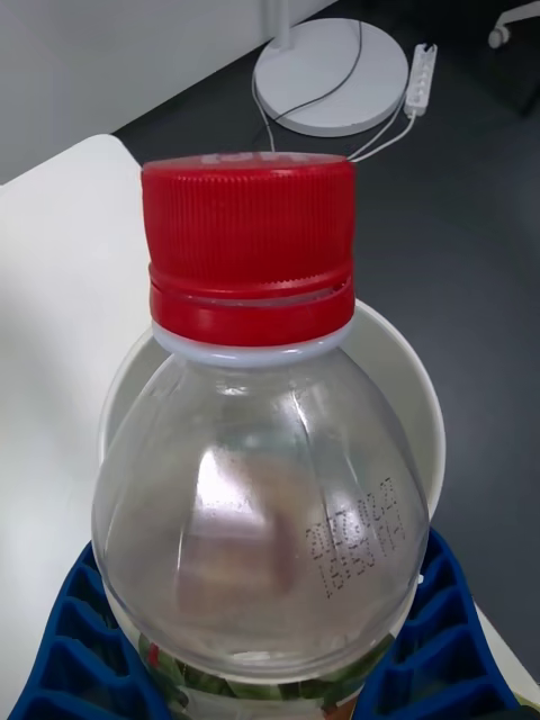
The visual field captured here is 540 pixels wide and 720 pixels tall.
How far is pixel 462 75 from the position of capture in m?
1.65

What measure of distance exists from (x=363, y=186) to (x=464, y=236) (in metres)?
0.37

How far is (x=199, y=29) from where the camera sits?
5.212 feet

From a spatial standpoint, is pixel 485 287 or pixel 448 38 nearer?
pixel 485 287

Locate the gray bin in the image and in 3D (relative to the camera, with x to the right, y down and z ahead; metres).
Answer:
(426,388), at (0.100, 0.016, 0.273)

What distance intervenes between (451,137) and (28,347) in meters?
1.57

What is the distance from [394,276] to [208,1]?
117.6 centimetres

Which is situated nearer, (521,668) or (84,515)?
(521,668)

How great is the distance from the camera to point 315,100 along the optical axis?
1601 mm

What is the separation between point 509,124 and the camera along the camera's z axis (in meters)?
1.54

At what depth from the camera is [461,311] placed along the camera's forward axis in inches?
50.34

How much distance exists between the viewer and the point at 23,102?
1.41m

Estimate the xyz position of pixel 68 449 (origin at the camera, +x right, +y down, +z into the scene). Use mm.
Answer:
(-229, 100, 511)

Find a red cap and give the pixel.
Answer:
(246,248)

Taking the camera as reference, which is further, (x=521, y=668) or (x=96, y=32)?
(x=96, y=32)

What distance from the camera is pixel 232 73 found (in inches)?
69.77

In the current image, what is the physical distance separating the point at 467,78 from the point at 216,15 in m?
0.96

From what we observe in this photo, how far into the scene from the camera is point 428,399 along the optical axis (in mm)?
272

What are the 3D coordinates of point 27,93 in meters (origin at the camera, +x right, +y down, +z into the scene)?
(-0.759, -0.861, 1.393)
